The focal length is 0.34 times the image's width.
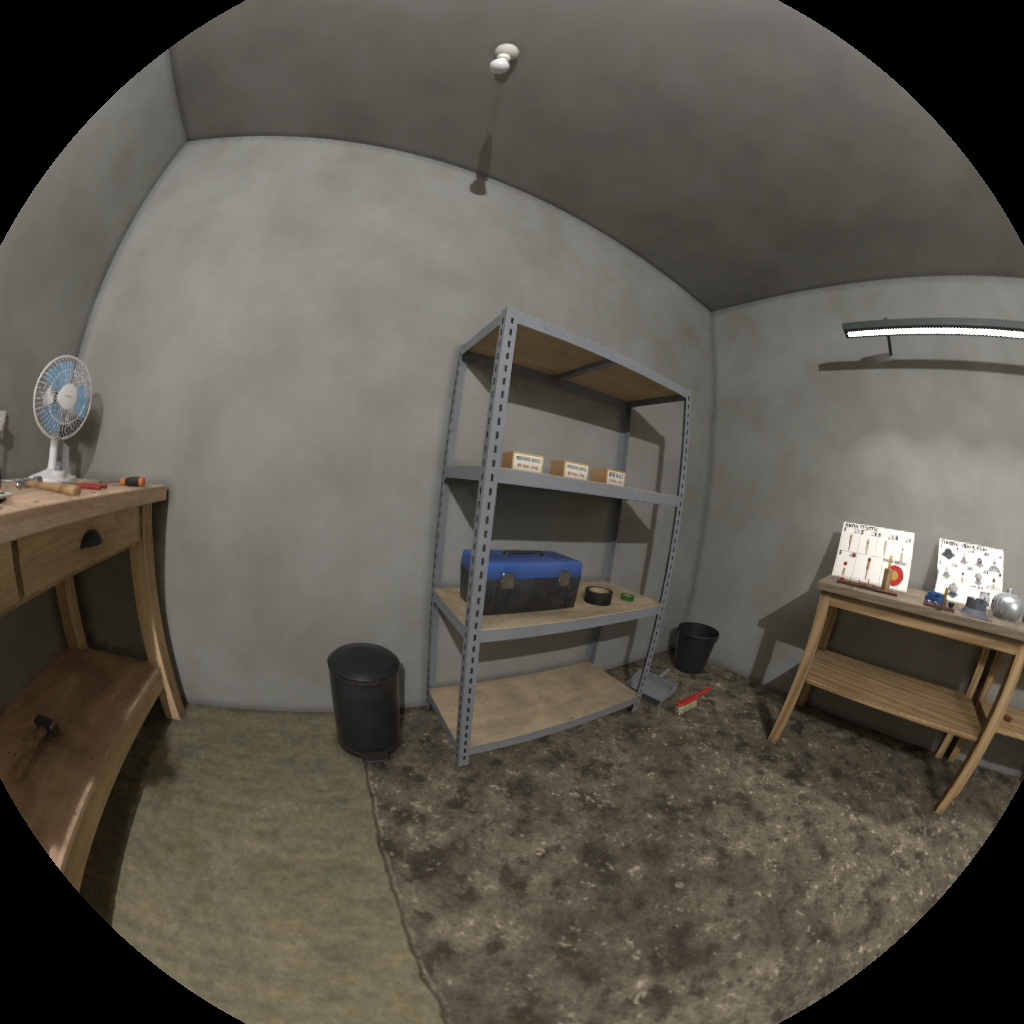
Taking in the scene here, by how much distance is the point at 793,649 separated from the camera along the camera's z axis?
1436mm

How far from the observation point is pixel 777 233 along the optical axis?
3.277 feet

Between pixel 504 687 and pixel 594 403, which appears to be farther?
pixel 594 403

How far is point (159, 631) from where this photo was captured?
71.0 cm

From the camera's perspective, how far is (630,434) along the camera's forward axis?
66.59 inches

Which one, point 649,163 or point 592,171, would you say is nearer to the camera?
point 649,163

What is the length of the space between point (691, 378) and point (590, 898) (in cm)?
253.2

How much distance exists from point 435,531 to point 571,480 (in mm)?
546

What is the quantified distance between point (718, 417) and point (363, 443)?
217.5 centimetres

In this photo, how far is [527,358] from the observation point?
125.7 centimetres

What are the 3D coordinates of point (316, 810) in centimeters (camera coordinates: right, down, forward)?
(-57.4, 87.7, 63.6)

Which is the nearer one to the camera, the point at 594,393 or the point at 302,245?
the point at 302,245

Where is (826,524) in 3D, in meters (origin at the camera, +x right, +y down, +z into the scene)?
(1.728, 0.069, 1.359)

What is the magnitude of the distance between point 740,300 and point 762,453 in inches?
43.66

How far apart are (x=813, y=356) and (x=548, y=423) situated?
1734 mm

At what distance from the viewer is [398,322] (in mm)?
1100

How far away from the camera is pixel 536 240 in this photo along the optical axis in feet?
4.279

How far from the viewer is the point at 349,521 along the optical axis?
111.9 cm

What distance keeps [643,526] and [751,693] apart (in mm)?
1219

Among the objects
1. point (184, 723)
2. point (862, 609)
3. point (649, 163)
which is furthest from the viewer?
point (649, 163)

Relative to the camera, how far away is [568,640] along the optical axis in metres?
1.660

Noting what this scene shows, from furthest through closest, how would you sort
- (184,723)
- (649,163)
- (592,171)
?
1. (592,171)
2. (649,163)
3. (184,723)

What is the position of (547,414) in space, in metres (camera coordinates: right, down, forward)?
(0.152, -0.417, 1.443)
